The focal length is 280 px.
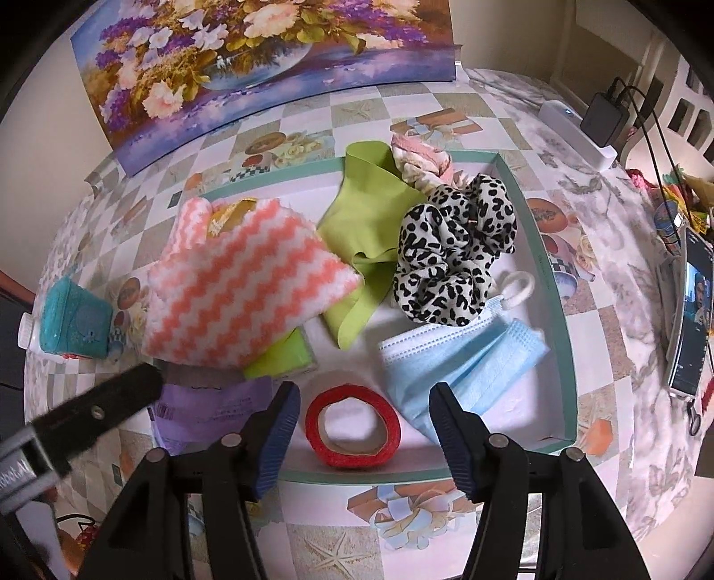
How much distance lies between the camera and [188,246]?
0.174m

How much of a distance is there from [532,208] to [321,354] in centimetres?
21.9

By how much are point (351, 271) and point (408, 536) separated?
0.180 m

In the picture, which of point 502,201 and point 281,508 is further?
point 281,508

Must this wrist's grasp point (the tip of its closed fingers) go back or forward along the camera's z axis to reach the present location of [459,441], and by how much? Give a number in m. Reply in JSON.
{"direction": "back", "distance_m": 0.051}

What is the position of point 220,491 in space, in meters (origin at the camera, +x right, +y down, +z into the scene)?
(-0.036, 0.045, 0.053)

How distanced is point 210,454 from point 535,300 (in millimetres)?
203

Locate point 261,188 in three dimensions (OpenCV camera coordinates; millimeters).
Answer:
(-92, -115, 220)

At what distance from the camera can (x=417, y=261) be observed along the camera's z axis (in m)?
0.145

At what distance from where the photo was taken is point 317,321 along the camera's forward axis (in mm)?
189

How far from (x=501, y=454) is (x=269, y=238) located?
0.154 metres

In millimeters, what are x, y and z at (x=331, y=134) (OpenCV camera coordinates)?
(-33, -198, 255)

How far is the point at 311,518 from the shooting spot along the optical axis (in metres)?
0.150

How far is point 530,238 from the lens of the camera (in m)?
0.169

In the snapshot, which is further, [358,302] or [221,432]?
[358,302]

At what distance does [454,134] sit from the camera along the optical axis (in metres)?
0.236

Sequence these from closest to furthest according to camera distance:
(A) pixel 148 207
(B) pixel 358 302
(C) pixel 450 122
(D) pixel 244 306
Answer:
(D) pixel 244 306 → (B) pixel 358 302 → (C) pixel 450 122 → (A) pixel 148 207

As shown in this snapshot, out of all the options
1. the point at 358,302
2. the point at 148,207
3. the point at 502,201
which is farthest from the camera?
the point at 148,207

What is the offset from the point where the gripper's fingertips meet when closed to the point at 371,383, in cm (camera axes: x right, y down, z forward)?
(0.6, 0.7, 4.2)

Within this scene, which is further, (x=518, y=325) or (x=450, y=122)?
(x=450, y=122)

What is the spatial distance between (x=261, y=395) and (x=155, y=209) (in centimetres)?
31.4

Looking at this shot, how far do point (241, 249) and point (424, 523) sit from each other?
21.1 cm

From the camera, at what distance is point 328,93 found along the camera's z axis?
0.293 meters

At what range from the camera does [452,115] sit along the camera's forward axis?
0.245 m

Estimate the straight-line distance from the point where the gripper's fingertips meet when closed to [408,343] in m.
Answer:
0.041

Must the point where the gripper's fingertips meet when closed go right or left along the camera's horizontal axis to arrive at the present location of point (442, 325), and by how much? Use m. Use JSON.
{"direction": "right", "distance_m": 0.045}

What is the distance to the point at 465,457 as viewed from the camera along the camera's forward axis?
7.1 centimetres
